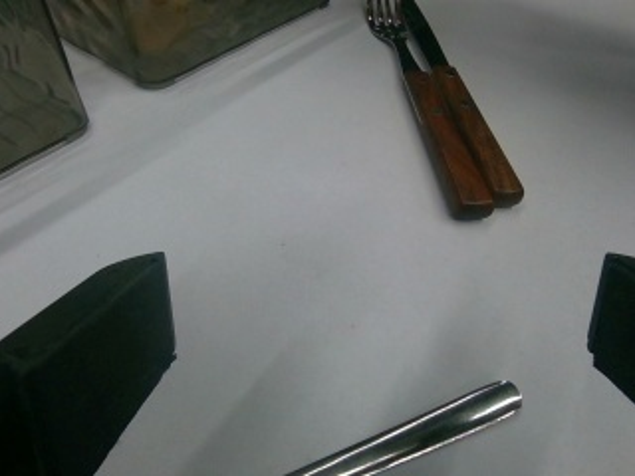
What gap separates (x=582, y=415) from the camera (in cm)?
12.4

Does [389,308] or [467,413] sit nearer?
[467,413]

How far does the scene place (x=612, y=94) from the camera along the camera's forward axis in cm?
25.2

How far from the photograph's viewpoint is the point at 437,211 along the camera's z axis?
17.3 cm

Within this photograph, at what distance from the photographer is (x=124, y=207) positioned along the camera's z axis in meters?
0.159

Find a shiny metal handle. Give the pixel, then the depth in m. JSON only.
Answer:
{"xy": [423, 429], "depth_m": 0.118}

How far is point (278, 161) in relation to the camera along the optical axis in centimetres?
18.3

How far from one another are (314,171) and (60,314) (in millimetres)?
127

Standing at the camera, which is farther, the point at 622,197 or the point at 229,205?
the point at 622,197

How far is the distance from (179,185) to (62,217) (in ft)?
0.135

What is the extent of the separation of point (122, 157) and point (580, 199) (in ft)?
0.647

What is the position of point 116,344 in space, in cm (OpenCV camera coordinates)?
(-3.3, 1.7, 7.1)

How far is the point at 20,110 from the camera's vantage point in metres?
0.156

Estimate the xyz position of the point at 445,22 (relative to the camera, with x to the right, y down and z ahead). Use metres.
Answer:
(0.088, -0.148, 0.289)

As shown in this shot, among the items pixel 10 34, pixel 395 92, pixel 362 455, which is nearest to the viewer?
pixel 362 455

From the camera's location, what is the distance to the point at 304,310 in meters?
0.139

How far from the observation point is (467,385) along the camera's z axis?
128mm

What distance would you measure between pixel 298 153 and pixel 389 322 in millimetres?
86
